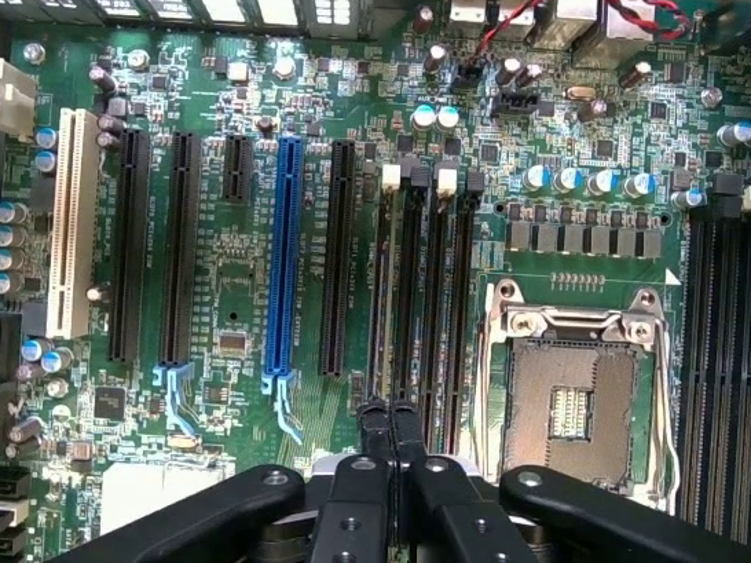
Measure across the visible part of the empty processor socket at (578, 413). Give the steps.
Physical span ~ 4.8 cm
Edges: (510, 408), (630, 417)
Apparent span = sqrt((630 - 510)**2 + (417 - 408)**2) = 120 px
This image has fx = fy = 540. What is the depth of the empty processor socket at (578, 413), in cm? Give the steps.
Depth = focal length * physical span / apparent span = 540 * 4.8 / 120 = 21.6 cm
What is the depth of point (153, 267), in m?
0.214
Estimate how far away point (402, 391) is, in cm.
21.1
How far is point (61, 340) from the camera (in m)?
0.214
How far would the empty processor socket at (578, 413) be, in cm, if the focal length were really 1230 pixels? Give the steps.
Depth = focal length * physical span / apparent span = 1230 * 4.8 / 120 = 49.2 cm
